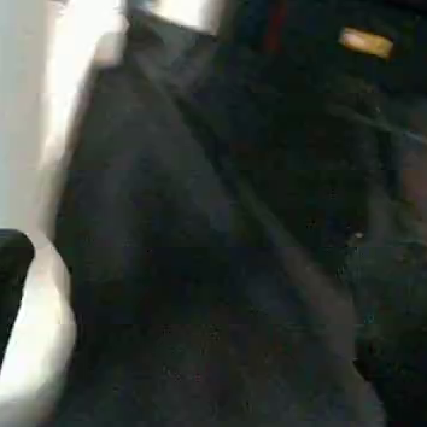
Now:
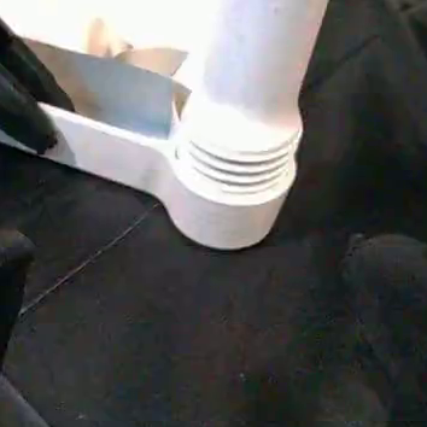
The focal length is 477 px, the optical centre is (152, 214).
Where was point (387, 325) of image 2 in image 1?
on the gripper
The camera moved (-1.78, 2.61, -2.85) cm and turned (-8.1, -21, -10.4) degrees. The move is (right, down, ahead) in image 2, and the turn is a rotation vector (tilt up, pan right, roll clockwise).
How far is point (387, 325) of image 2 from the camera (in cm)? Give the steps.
In image 1: it moves with the camera, so can't triangulate
Depth: about 8.2 cm
